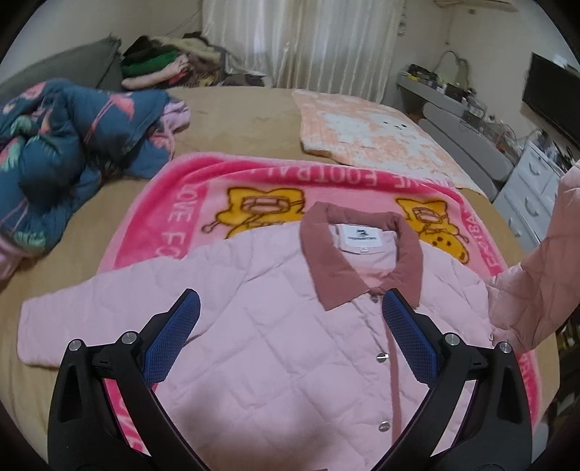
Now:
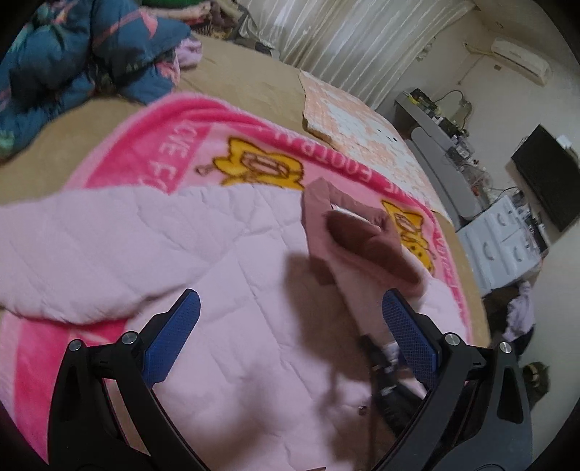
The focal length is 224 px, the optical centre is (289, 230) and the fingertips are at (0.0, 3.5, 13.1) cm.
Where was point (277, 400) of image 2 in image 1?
[289, 422]
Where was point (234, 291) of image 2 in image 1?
[241, 333]
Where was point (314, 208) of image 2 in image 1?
[311, 235]
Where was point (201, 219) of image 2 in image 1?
[206, 276]
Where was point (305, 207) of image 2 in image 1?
[302, 237]
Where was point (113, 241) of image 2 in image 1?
[140, 308]
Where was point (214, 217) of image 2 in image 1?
[217, 271]
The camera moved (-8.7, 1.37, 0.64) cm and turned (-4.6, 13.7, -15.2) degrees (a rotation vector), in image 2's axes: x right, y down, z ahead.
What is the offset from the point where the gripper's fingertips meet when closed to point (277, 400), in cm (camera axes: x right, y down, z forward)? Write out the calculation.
Same point in image 1: (289, 422)
Lens distortion: too large to triangulate
Depth by eye ≈ 17.9 cm
Right of the camera ≈ -1.3 cm
Down from the camera ≈ 17.2 cm
From the fingertips = (right, down, depth) - fingertips = (-1.3, 17.2, 17.9) - (0.0, 3.5, 13.1) = (-1.3, 13.7, 4.8) cm
If I closed now, would that point be between the fingertips? no
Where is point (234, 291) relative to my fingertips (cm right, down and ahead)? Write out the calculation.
Same point in image 1: (241, 333)
Lens distortion: too large to triangulate
Depth by eye ≈ 23.2 cm
Right of the camera ≈ -6.0 cm
Down from the camera ≈ 6.6 cm
From the fingertips = (right, down, depth) - fingertips = (-6.0, 6.6, 23.2) - (0.0, 3.5, 13.1) = (-6.0, 3.1, 10.1) cm
If I closed now, would that point be between the fingertips? no
